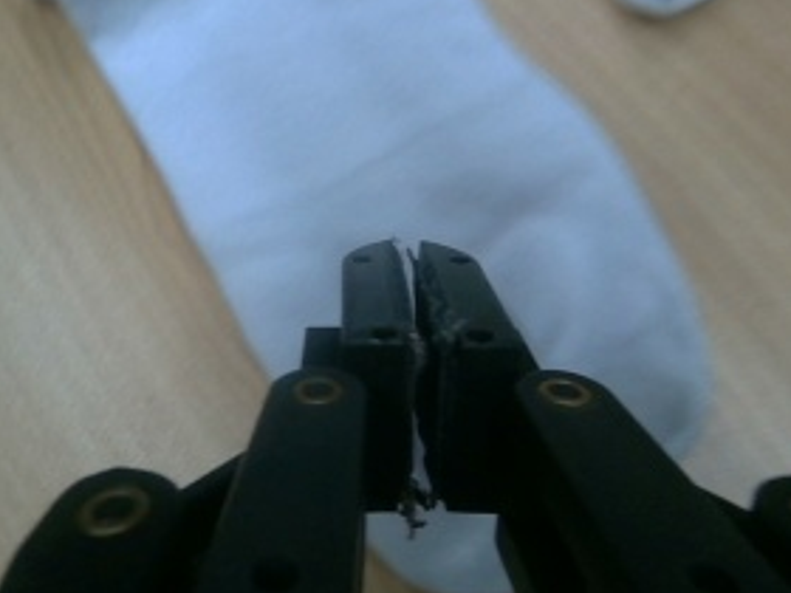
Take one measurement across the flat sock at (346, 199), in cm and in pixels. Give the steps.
Real size ≈ 8.5 cm
Edges: (219, 278), (546, 77)
Apparent size = √((546 - 219)² + (278 - 77)²) = 384 px
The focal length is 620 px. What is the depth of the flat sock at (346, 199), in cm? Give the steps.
Depth = focal length × real size / apparent size = 620 × 8.5 / 384 = 13.7 cm
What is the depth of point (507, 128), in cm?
13.4
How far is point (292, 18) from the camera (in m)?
0.138
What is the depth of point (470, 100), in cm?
13.5
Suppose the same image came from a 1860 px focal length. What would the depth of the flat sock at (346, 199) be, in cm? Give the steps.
Depth = focal length × real size / apparent size = 1860 × 8.5 / 384 = 41.2 cm
